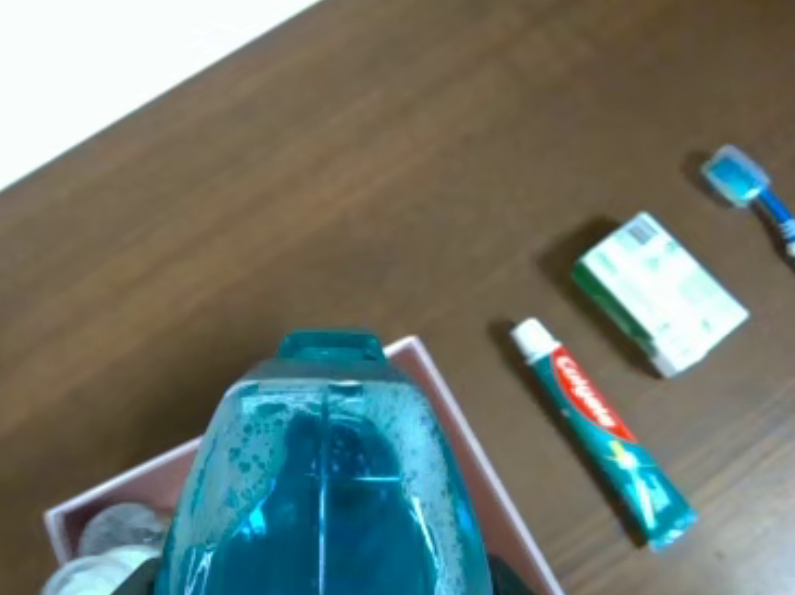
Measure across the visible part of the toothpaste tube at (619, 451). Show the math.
Actual span ≈ 14.5 cm
Edges: (529, 320), (678, 536)
Span in the image = sqrt((678 - 529)^2 + (536 - 320)^2) = 262 px
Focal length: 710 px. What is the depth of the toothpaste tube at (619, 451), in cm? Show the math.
Distance from the camera = focal length * actual span / span in the image = 710 * 14.5 / 262 = 39.3 cm
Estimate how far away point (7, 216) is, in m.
0.470
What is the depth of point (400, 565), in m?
0.068
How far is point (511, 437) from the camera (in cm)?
41.5
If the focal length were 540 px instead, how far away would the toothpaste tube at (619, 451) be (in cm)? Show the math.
Distance from the camera = focal length * actual span / span in the image = 540 * 14.5 / 262 = 29.9 cm
